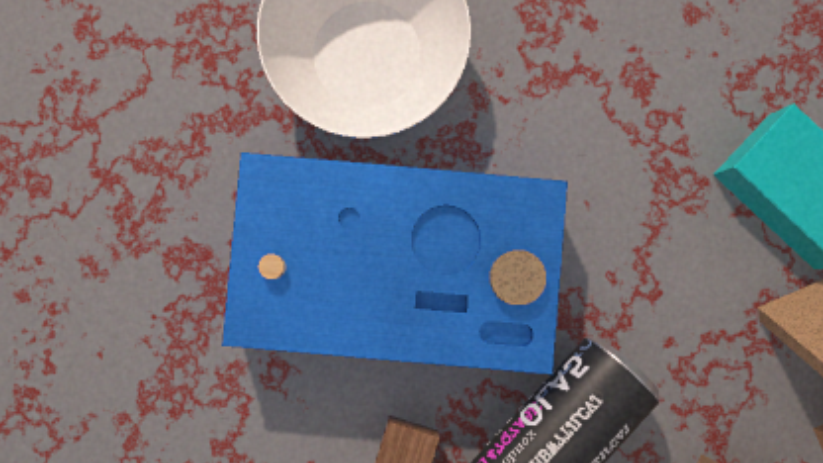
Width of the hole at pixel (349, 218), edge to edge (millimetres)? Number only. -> 12
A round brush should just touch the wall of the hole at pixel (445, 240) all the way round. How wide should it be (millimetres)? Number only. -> 37
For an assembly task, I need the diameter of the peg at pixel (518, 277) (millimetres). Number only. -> 29
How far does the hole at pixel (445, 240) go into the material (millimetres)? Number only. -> 5
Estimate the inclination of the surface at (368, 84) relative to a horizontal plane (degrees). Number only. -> 0
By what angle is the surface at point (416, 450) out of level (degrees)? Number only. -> 0
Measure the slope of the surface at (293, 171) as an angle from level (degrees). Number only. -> 0
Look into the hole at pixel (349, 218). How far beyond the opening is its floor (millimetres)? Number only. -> 4
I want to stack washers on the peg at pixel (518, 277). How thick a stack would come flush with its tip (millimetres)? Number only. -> 9
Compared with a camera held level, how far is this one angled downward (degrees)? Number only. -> 86
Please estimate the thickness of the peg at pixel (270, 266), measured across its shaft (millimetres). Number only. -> 13
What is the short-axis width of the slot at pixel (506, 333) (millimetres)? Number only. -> 12
